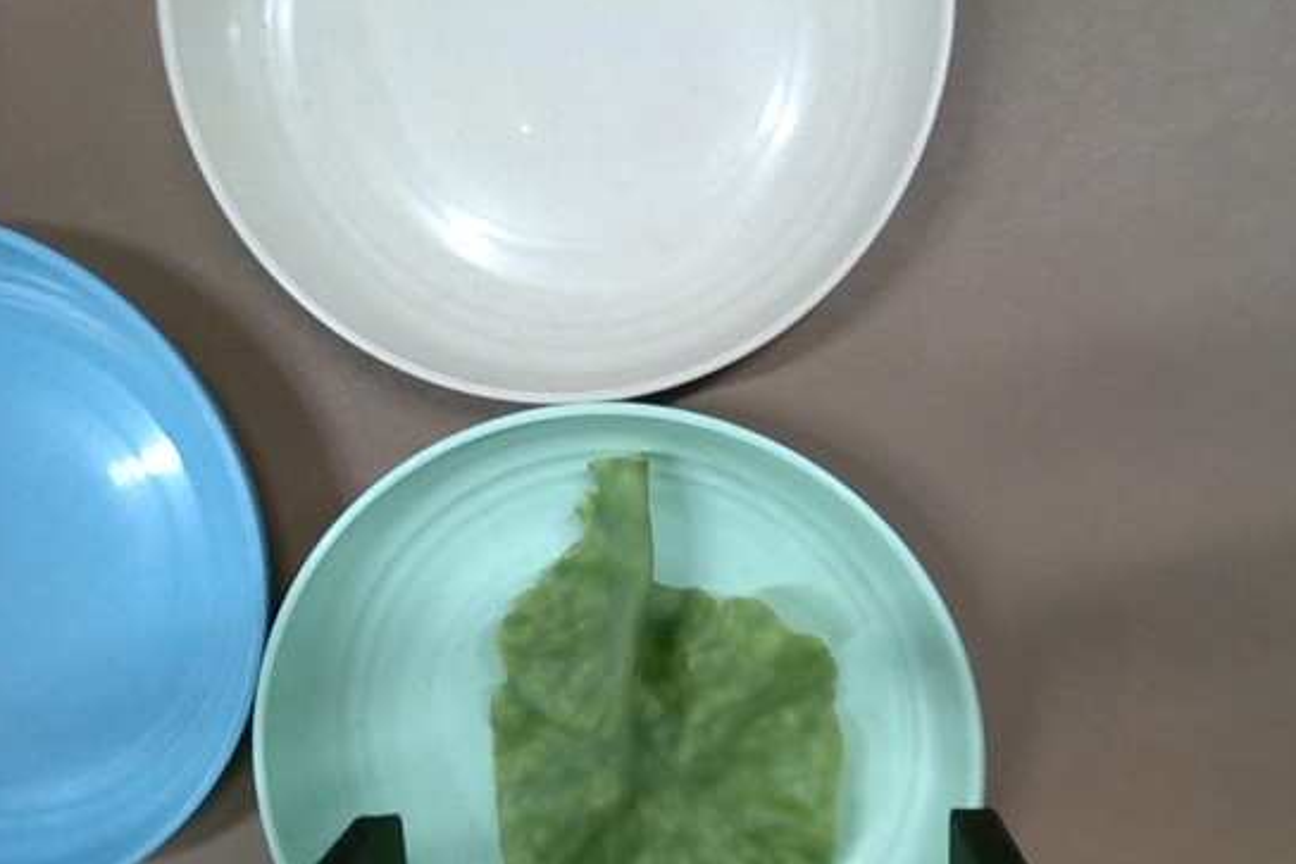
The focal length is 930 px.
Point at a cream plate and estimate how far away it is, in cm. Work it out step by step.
Position in the image: (558, 158)
Edge pixels: (198, 158), (918, 158)
Span in the image = 918 − 198 = 720 px
True span ≈ 18.0 cm
Depth = focal length × true span ÷ span in the image = 930 × 18.0 ÷ 720 = 23.2 cm
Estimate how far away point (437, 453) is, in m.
0.234
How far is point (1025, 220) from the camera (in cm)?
25.2
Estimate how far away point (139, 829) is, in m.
0.261
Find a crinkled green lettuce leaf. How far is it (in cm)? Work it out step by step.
Position in the image: (665, 717)
Edge pixels: (491, 719), (835, 692)
Span in the image = √((835 − 491)² + (719 − 692)²) = 345 px
True span ≈ 9.7 cm
Depth = focal length × true span ÷ span in the image = 930 × 9.7 ÷ 345 = 26.1 cm
